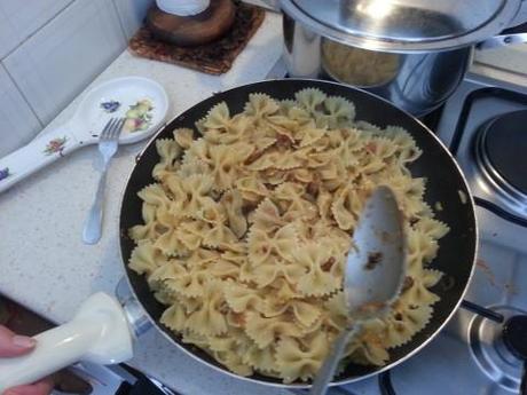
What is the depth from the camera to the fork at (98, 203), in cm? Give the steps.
Edges: (115, 117), (88, 244)
True span across the view ≈ 19.2 cm
Span in the image = √((115 - 88)² + (244 - 117)²) = 130 px
Focal length ≈ 450 px
Depth = focal length × true span / span in the image = 450 × 19.2 / 130 = 66.5 cm
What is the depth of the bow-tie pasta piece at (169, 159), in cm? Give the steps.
Edges: (164, 138), (159, 180)
True span across the view ≈ 5.6 cm
Span in the image = √((164 - 159)² + (180 - 138)²) = 42 px
Depth = focal length × true span / span in the image = 450 × 5.6 / 42 = 60.0 cm
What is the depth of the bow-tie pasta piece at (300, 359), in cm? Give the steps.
Edges: (276, 347), (328, 347)
True span across the view ≈ 5.2 cm
Span in the image = 328 - 276 = 52 px
Depth = focal length × true span / span in the image = 450 × 5.2 / 52 = 45.0 cm
